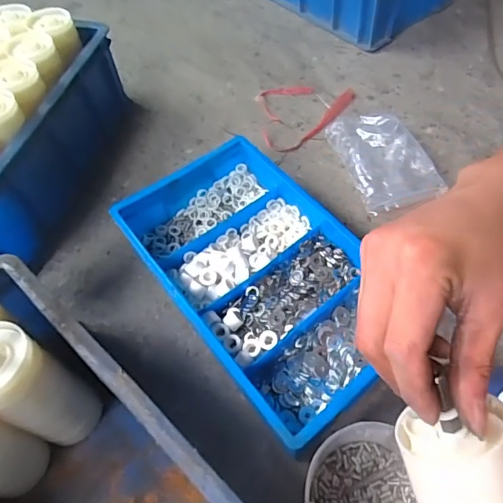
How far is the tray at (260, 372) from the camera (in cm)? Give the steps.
Endpoints: (182, 166), (359, 398)
Actual span ~ 34.3 cm
Apparent span = sqrt((359 - 182)**2 + (398 - 166)**2) = 292 px
Focal length ~ 450 px
Distance = focal length * actual span / apparent span = 450 * 34.3 / 292 = 52.9 cm
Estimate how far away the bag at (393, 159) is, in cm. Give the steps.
Endpoints: (351, 115), (405, 209)
Actual span ~ 16.3 cm
Apparent span = sqrt((405 - 351)**2 + (209 - 115)**2) = 108 px
Distance = focal length * actual span / apparent span = 450 * 16.3 / 108 = 67.9 cm
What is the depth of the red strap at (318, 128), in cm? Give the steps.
Endpoints: (256, 98), (355, 98)
Actual span ~ 16.7 cm
Apparent span = 355 - 256 = 99 px
Distance = focal length * actual span / apparent span = 450 * 16.7 / 99 = 75.9 cm
